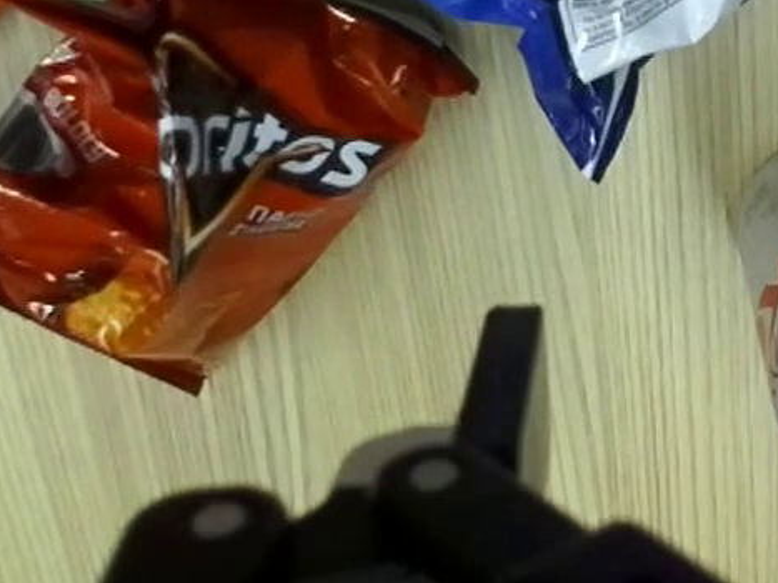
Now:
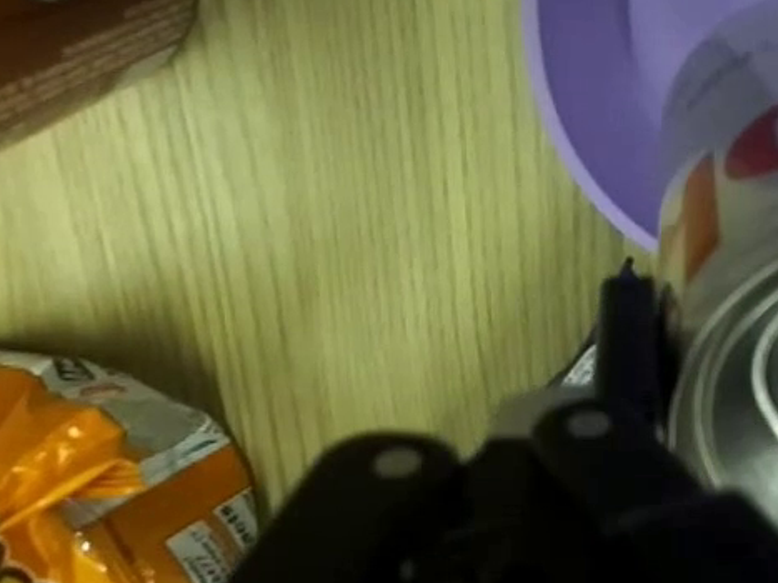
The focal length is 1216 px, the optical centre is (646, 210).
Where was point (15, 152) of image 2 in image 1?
out of view
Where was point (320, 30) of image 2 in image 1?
out of view
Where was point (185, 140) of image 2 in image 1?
out of view
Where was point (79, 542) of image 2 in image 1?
out of view
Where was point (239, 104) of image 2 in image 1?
out of view
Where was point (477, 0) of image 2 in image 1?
out of view
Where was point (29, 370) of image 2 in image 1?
out of view
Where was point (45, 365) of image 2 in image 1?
out of view
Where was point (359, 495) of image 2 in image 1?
on the gripper
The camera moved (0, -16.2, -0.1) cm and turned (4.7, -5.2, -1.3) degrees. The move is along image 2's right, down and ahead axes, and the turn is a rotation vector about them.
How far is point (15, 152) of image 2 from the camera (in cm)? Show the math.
Match in image 1: out of view, so can't triangulate
Depth by eye ≈ 30.6 cm
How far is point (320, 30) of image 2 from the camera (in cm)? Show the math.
Match in image 1: out of view, so can't triangulate
Depth by eye ≈ 29.0 cm
